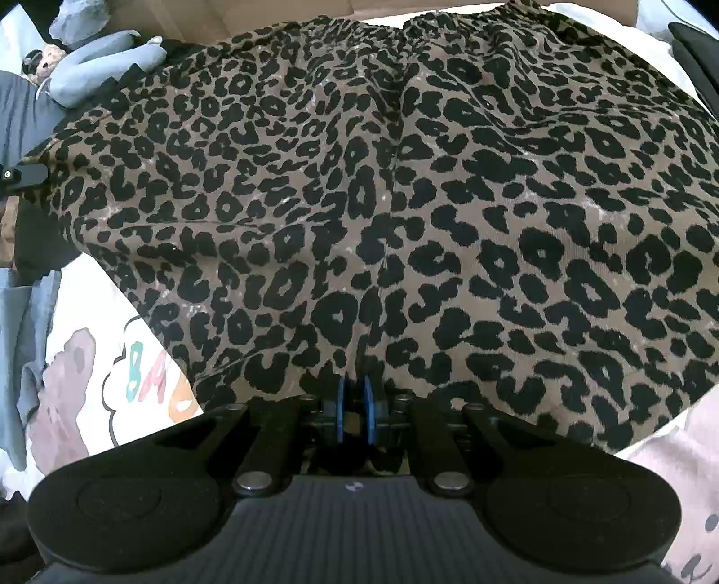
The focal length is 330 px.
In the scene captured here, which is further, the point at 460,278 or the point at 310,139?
the point at 310,139

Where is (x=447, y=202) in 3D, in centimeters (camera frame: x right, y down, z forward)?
(5.2, -6.3, 18.6)

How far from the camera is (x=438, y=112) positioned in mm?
208

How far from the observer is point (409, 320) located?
0.171 meters

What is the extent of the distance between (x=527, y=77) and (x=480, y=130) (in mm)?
99

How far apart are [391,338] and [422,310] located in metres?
0.021

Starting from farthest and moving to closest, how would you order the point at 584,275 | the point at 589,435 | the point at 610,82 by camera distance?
the point at 610,82
the point at 584,275
the point at 589,435

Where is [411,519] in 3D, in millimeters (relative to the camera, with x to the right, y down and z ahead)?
(9, 36, 51)

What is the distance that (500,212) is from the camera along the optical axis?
0.573 ft

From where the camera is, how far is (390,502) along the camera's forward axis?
0.056 metres

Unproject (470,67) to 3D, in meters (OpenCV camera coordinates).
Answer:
(0.092, -0.197, 0.216)

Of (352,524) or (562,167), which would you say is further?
(562,167)

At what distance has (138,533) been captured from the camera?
39mm

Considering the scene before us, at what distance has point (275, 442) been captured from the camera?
77 millimetres

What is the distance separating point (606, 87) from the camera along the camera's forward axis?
19.5 centimetres

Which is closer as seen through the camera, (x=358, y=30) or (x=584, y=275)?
(x=584, y=275)

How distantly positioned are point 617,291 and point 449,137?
142 mm

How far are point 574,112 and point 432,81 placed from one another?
113 mm

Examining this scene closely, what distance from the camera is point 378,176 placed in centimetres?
21.0

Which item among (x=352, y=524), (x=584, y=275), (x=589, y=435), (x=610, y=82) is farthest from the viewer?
(x=610, y=82)

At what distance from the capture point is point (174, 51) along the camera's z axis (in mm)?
404

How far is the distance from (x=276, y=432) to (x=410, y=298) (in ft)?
0.363

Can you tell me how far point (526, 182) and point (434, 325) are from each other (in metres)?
0.106
